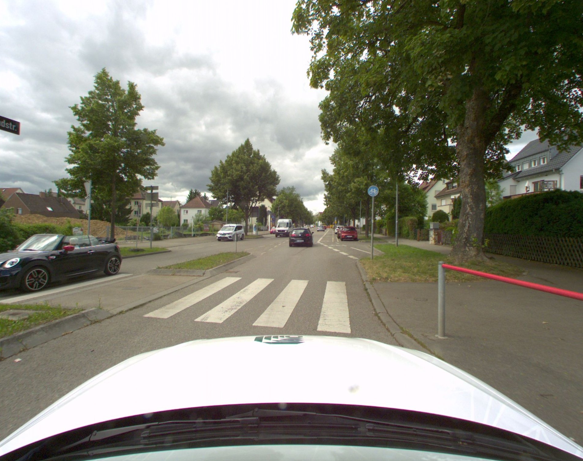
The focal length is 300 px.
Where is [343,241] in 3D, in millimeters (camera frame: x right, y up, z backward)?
(4839, -1001, -28665)

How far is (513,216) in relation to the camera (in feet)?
40.6

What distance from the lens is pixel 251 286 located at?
7504 millimetres

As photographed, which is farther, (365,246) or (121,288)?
(365,246)

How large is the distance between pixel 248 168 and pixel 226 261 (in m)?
27.9

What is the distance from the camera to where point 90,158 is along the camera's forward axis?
1382 centimetres

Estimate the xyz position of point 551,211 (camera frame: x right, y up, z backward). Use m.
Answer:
(8.65, 0.62, -10.43)

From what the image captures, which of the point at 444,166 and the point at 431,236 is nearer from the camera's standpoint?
the point at 444,166

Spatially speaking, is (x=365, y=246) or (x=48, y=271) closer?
(x=48, y=271)

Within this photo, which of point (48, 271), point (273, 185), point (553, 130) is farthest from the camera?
point (273, 185)

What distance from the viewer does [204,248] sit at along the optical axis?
21.1 m

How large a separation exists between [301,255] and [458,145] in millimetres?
8313

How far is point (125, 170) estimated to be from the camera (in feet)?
53.4

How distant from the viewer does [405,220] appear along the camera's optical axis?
29545 millimetres

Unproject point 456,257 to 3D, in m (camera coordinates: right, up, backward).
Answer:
(5.01, -0.82, -9.38)

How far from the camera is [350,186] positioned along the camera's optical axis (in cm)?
2957

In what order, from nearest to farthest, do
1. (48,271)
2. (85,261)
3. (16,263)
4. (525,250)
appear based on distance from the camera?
1. (16,263)
2. (48,271)
3. (85,261)
4. (525,250)

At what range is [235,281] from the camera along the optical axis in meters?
8.19

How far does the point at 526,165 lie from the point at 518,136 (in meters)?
25.5

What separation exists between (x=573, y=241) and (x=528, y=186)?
27145 millimetres

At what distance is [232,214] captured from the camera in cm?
7201

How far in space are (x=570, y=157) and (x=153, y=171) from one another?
35.6 metres

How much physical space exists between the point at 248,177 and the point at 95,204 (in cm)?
5760
